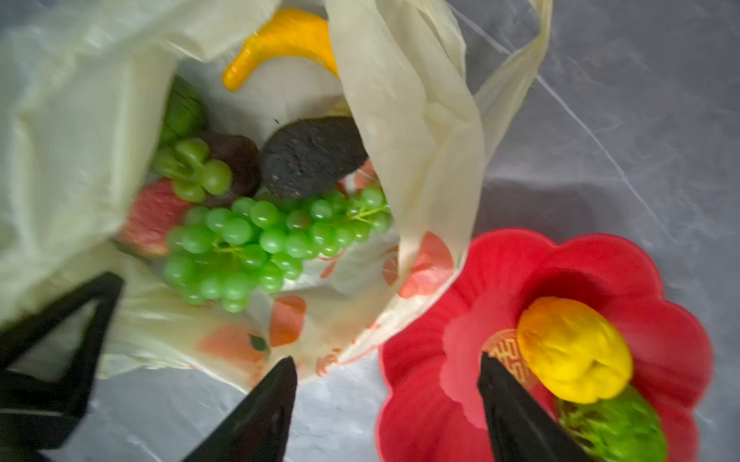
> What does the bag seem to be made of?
The bag seems to be made of thin, pale plastic.
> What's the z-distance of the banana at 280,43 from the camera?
19.5cm
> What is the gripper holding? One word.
Nothing
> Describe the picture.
A black gripper is above a grey marbled surface with an open pale bag of fruit, including green grapes and a banana, beside a red flower-shaped bowl holding a yellow item and a green item.
